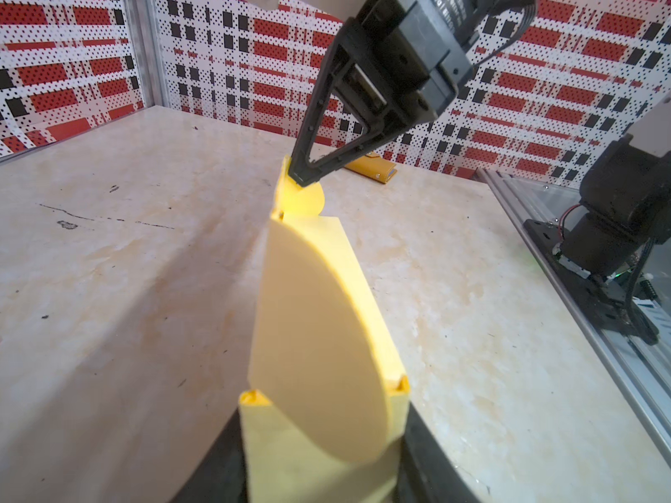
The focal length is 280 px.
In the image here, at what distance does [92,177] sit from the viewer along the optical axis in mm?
348

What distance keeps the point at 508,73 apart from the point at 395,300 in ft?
1.690

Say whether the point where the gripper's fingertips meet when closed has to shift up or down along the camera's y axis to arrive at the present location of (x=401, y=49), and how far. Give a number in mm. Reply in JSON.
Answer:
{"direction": "up", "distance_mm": 146}

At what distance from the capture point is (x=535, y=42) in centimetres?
51.8

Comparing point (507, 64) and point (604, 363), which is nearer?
point (604, 363)

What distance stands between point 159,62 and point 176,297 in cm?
57.7

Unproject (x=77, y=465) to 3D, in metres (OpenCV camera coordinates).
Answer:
(-0.144, 0.111, 0.154)

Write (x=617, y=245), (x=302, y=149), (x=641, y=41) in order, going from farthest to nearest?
(x=641, y=41)
(x=617, y=245)
(x=302, y=149)

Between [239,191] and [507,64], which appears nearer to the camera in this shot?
[239,191]

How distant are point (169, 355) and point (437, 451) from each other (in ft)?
0.671

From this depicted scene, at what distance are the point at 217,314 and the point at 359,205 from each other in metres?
0.257

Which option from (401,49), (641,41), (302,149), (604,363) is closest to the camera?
(401,49)

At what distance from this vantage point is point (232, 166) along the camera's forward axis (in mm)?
441

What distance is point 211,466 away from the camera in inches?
2.50

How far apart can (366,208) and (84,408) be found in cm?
35.5

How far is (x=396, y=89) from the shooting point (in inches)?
6.63

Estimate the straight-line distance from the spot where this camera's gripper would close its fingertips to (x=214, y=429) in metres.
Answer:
0.125

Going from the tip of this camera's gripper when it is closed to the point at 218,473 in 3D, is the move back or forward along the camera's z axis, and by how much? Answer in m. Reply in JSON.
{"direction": "back", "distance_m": 0.033}

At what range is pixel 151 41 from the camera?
550 millimetres

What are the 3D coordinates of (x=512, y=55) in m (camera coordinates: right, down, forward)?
(0.323, -0.338, 0.532)

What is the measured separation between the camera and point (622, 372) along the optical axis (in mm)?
283

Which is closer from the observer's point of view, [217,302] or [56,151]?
[217,302]

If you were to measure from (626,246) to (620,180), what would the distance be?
7.0 cm

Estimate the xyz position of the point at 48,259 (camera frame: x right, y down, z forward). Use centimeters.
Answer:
(-26.1, 0.7, 24.7)

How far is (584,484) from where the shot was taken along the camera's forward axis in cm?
20.3

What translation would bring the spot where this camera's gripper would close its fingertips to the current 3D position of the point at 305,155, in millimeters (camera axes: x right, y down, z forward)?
(-15, -109, 89)

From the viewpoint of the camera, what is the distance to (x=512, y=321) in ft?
1.009
